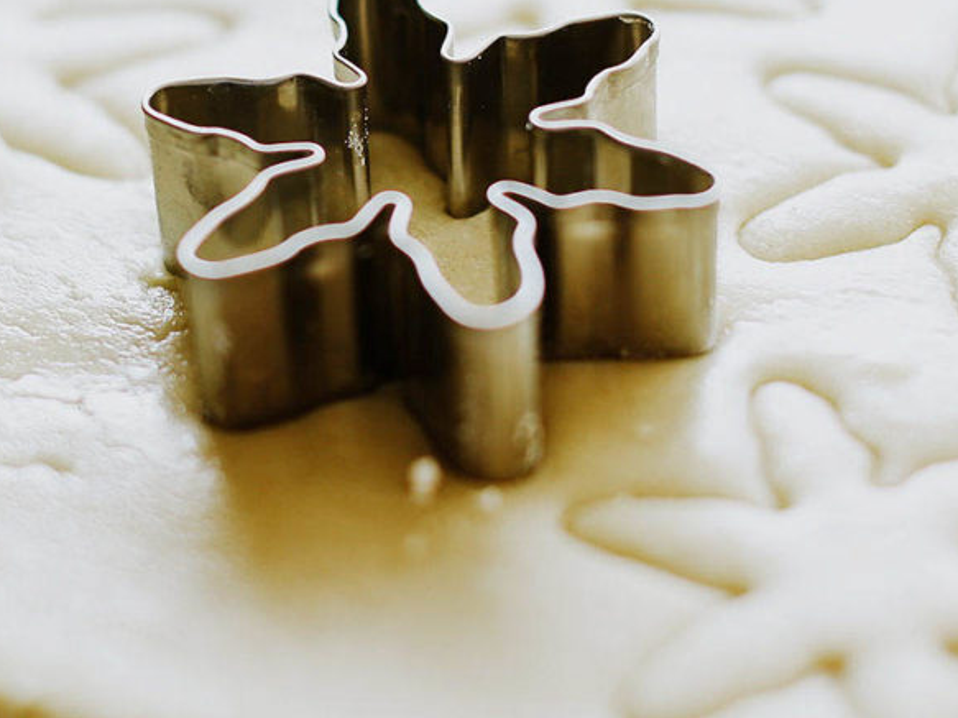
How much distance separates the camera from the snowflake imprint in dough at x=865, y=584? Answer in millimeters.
It's 293 millimeters away.
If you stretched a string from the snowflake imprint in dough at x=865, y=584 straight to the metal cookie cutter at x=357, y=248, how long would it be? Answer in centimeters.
The distance is about 6.6 centimeters.
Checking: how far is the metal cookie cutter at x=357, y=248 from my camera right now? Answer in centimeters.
Looks like 31.1 centimeters.
